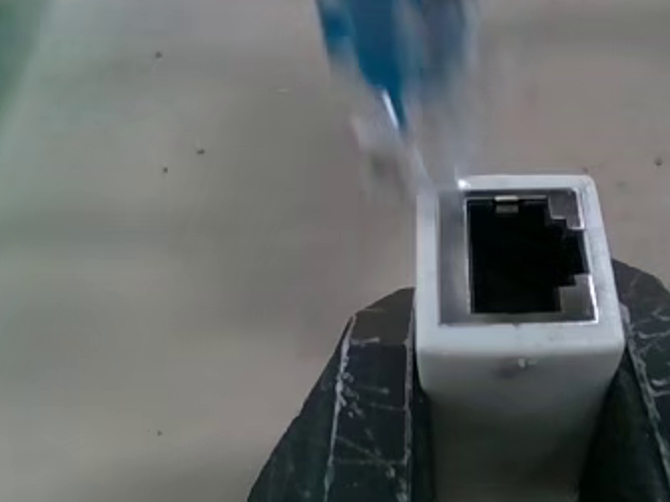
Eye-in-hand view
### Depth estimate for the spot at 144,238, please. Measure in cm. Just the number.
12.3

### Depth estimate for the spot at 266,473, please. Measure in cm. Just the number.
6.6

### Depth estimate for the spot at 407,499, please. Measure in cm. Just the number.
6.0

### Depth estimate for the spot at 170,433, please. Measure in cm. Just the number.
10.1

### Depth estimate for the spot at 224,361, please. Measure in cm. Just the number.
10.6

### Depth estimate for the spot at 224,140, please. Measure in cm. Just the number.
13.4

